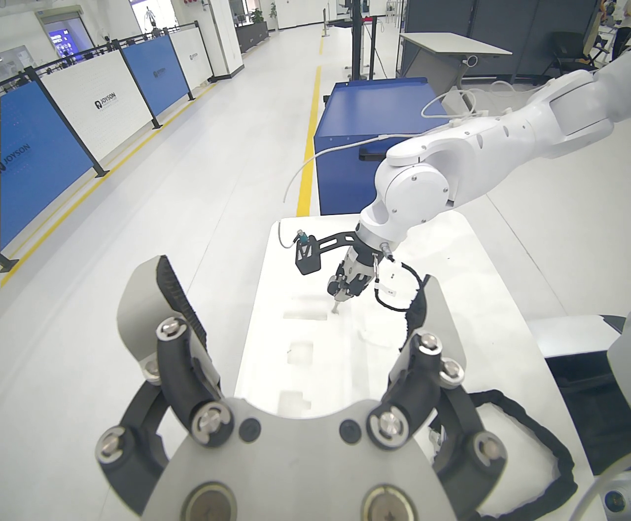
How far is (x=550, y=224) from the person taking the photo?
1.422 metres

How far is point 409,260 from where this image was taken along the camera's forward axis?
2.024ft

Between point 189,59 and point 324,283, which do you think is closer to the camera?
point 324,283

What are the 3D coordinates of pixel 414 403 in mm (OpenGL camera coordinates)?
(33, -41, -68)

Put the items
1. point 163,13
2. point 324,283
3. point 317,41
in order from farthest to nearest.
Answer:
point 317,41 → point 163,13 → point 324,283

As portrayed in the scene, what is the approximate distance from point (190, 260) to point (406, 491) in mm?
1718

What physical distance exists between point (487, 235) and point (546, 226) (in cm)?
41.8

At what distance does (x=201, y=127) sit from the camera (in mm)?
3286

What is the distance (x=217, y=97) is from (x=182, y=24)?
1.588 metres

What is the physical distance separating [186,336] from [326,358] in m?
0.407

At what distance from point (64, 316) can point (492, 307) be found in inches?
84.24

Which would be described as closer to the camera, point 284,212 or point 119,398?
point 119,398

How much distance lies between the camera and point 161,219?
1.940m

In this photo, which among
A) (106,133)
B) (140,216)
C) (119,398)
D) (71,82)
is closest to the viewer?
(119,398)

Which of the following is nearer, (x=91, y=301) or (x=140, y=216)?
(x=91, y=301)

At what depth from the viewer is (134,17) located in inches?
155.51

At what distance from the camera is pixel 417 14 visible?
9.036ft

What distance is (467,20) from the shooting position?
269.9cm

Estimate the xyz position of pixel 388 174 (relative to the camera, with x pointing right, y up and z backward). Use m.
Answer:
(0.116, 0.119, -0.311)

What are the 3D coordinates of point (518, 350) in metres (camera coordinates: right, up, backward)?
(0.424, -0.167, -0.436)

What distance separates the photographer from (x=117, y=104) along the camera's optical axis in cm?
287.9

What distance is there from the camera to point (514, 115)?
0.853ft

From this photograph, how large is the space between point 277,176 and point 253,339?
191.2cm
